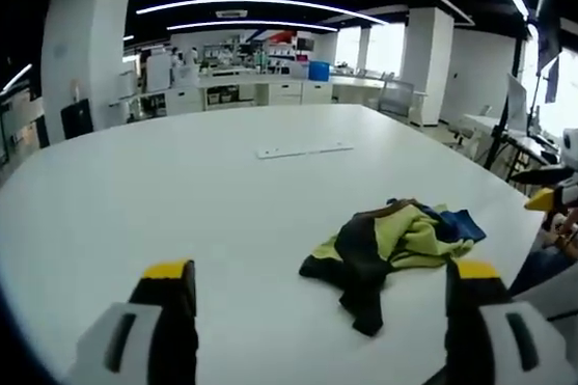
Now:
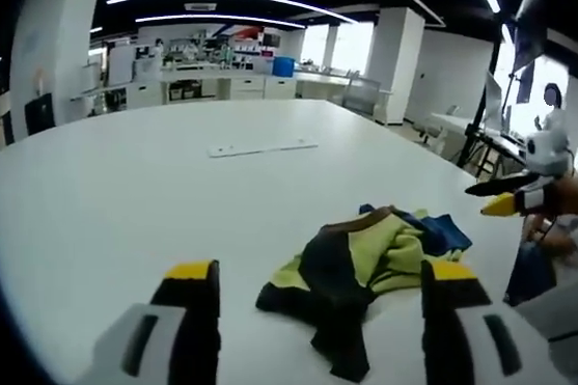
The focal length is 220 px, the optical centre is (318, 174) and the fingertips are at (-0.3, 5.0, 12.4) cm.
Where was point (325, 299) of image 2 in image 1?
[353, 268]
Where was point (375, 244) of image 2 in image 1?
[395, 228]
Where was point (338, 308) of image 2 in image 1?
[364, 279]
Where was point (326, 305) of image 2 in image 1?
[354, 275]
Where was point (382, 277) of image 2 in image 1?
[400, 256]
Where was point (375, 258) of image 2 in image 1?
[394, 239]
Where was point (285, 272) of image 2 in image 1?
[324, 247]
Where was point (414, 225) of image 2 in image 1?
[431, 216]
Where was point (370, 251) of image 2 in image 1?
[391, 233]
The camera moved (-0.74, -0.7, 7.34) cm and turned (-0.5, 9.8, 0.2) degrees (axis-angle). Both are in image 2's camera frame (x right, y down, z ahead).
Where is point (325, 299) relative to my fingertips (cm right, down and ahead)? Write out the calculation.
Match in image 1: (353, 268)
Lens distortion: too large to triangulate
Depth ≈ 19.7 cm
Right of the camera ≈ 0.8 cm
Down from the camera ≈ 12.7 cm
Offset = (right, down, depth) − fingertips = (0.8, 12.7, 19.7) − (-0.3, 5.0, 12.4) = (1.1, 7.7, 7.3) cm
Would the fingertips close on that exact spot? no
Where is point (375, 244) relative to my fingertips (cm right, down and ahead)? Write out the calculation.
Match in image 1: (395, 228)
Lens distortion: small
Without the rotation = (395, 228) rotated by (0.5, -9.8, -0.2) degrees = (355, 223)
Parallax in y = 223 − 244 = -21 px
Pixels from centre = 223 − 174 = 49 px
Depth = (focal length × move down − pixels from centre × move ahead) ÷ parallax = (220 × (-0.7) − 49 × 7.34) ÷ (-21) = (-154 − 359.66) ÷ (-21) = -513.66 ÷ (-21) = 24.5 cm
Right of the camera ≈ 6.7 cm
Down from the camera ≈ 8.3 cm
Offset = (right, down, depth) − fingertips = (6.7, 8.3, 24.5) − (-0.3, 5.0, 12.4) = (7.0, 3.3, 12.1) cm
Would the fingertips close on that exact spot? no
